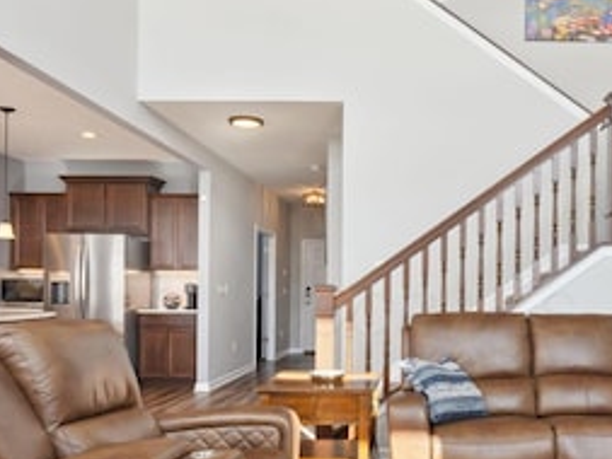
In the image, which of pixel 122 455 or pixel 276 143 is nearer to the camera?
pixel 122 455

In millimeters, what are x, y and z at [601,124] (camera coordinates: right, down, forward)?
(1990, -707, 4932)

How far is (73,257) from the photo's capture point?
28.1 feet

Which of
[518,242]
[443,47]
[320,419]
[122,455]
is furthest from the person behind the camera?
[443,47]

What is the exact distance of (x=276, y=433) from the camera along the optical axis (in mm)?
3058

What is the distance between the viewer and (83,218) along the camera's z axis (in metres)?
9.27

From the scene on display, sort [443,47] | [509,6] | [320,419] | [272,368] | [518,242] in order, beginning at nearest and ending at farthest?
[320,419]
[518,242]
[443,47]
[509,6]
[272,368]

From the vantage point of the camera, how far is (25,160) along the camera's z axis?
9760 millimetres

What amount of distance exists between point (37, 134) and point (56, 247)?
59.8 inches

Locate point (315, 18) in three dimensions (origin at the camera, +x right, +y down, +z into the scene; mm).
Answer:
(114, -1607, 6078)

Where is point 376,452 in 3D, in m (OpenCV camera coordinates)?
(0.44, 1.40, 4.58)

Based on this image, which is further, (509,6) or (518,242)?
(509,6)

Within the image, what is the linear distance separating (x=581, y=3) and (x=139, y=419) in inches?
231

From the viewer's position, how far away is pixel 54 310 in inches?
336

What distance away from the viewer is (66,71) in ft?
16.5

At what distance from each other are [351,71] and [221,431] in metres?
3.67

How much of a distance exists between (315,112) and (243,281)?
374cm

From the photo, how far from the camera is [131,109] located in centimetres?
613

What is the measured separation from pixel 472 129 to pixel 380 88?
30.9 inches

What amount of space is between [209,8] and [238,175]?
11.3 ft

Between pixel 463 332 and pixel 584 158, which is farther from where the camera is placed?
pixel 584 158

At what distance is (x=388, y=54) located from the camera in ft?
19.7

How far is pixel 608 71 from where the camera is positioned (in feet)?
22.5
